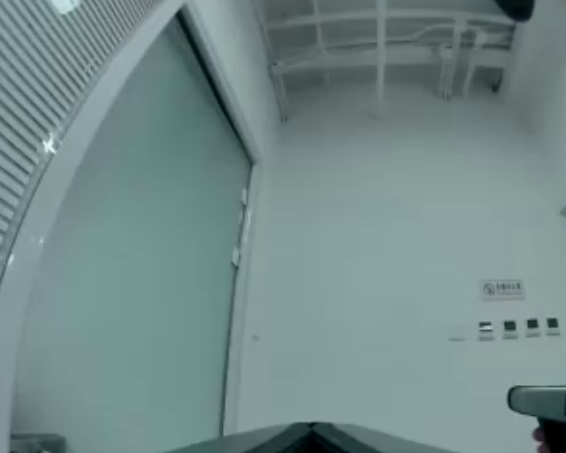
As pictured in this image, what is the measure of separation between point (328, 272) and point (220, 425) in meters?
0.906

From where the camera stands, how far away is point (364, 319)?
1319mm

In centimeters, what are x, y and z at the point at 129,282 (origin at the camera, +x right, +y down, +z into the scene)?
(-40.7, 13.5, 71.6)

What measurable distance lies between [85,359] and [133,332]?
0.167 m

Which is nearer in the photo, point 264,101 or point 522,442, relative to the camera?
point 522,442

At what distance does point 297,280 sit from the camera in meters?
1.506

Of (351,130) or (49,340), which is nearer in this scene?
(49,340)

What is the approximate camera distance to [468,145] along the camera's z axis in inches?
72.96

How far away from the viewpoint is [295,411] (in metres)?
1.132

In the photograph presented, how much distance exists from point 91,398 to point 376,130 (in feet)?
7.223

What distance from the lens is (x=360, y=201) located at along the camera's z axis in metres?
1.725

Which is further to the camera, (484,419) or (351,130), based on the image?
(351,130)

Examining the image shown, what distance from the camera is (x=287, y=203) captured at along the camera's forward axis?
1.821 m

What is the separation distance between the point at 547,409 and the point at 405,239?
56.29 inches

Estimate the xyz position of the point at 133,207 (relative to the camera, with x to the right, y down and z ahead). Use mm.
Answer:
(-411, -64, 772)

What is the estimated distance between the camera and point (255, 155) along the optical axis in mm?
1683

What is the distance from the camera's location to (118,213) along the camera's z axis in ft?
2.338

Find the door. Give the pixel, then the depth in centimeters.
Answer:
(114, 297), 65.5 centimeters
